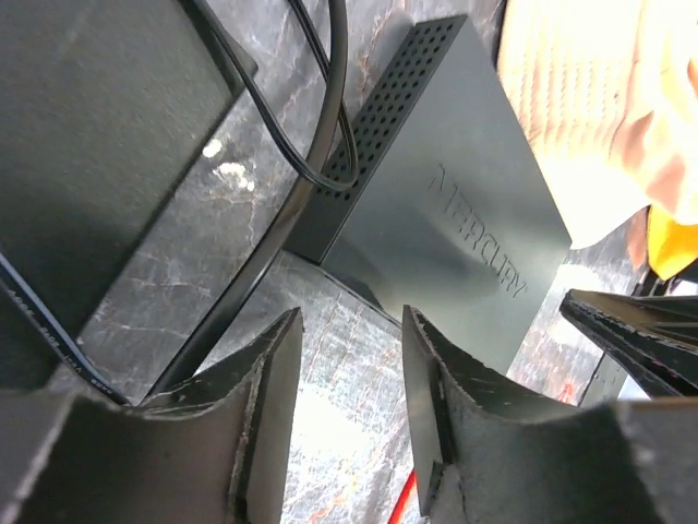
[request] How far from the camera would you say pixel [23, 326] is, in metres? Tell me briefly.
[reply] About 0.101 meters.
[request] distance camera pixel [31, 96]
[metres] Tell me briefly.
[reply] Estimated at 0.091 meters.
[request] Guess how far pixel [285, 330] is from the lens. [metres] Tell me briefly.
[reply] 0.120 meters.
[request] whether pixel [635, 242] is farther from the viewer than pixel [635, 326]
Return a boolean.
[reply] True
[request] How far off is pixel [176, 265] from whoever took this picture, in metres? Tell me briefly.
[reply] About 0.123 meters.
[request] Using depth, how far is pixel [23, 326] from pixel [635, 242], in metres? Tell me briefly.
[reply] About 0.479 meters, straight-line.
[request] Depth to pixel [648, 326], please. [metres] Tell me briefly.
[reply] Somewhere near 0.176 meters.
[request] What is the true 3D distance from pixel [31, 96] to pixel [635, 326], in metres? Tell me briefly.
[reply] I'd say 0.214 meters.
